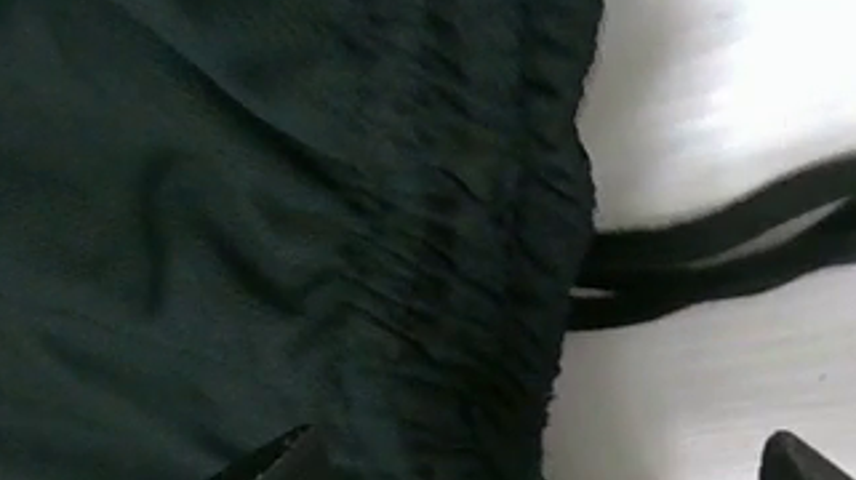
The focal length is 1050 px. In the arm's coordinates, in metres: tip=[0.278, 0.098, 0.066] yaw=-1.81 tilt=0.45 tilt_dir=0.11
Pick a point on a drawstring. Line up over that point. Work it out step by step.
Drawstring: at (814, 254)
Where the gripper would land: (598, 297)
Gap right in the picture ≈ 0.039 m
Gap up in the picture ≈ 0.012 m
Picture right, in the arm's axes = (cos(yaw), sin(yaw)) = (cos(-1.81), sin(-1.81)) = (-0.237, -0.972)
Picture up, in the arm's axes = (-sin(yaw), cos(yaw)) = (0.972, -0.237)
Move = gap right × picture right + gap up × picture up = 0.039 × (-0.237, -0.972) + 0.012 × (0.972, -0.237) = (0.002, -0.041) m
New position = tip + move = (0.278, 0.098) + (0.002, -0.041) = (0.280, 0.057) m
Distance to move = √(0.002² + (-0.041)²) = 0.041 m
Lined up before moving (within 0.02 m)? 0.041 ≥ 0.02, so no
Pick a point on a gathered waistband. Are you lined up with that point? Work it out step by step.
Gathered waistband: at (468, 348)
Where the gripper would land: (598, 297)
Gap right in the picture ≈ -0.024 m
Gap up in the picture ≈ -0.009 m
Picture right, in the arm's axes = (cos(yaw), sin(yaw)) = (cos(-1.81), sin(-1.81)) = (-0.237, -0.972)
Picture up, in the arm's axes = (-sin(yaw), cos(yaw)) = (0.972, -0.237)
Move = gap right × picture right + gap up × picture up = -0.024 × (-0.237, -0.972) + (-0.009) × (0.972, -0.237) = (-0.003, 0.025) m
New position = tip + move = (0.278, 0.098) + (-0.003, 0.025) = (0.275, 0.123) m
Distance to move = √((-0.003)² + 0.025²) = 0.025 m
Lined up (within 0.02 m)? 0.025 ≥ 0.02, so no
